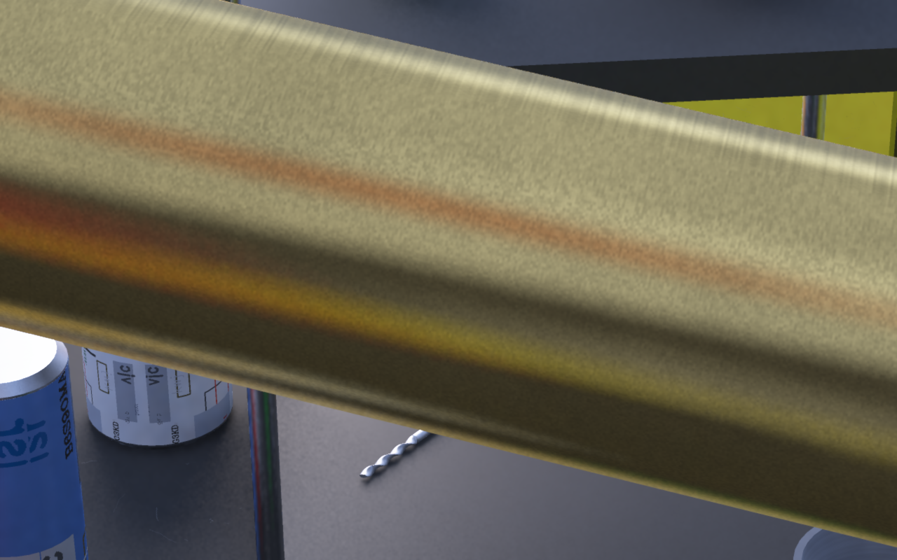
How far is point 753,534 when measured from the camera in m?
1.119

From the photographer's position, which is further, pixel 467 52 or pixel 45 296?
pixel 467 52

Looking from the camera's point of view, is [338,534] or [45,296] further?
[338,534]

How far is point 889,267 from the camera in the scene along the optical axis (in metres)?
0.447

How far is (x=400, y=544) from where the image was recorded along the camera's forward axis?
1.116 m

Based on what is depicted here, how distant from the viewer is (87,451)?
120.9 cm

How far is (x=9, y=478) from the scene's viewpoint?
1.025 m

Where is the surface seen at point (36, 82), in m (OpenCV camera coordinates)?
(-0.070, -0.034, 0.459)

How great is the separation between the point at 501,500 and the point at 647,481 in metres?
0.671

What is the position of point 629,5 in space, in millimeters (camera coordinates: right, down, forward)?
(65, -98, 966)

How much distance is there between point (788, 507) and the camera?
0.467 metres

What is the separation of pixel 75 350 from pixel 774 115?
2.235m

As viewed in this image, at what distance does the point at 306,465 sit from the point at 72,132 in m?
0.717

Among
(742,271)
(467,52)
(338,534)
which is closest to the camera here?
(742,271)

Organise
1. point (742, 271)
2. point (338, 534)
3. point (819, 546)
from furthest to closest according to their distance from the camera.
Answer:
point (338, 534), point (819, 546), point (742, 271)

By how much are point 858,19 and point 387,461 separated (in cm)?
32.1

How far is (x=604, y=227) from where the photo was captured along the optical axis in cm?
45.0

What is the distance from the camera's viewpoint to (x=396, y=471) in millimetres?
1162

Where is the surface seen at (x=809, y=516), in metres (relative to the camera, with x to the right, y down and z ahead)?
(0.063, 0.041, 0.468)

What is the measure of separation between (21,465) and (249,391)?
0.105m

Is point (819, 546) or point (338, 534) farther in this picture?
point (338, 534)

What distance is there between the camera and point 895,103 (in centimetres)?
316.7

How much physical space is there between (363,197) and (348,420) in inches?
29.47
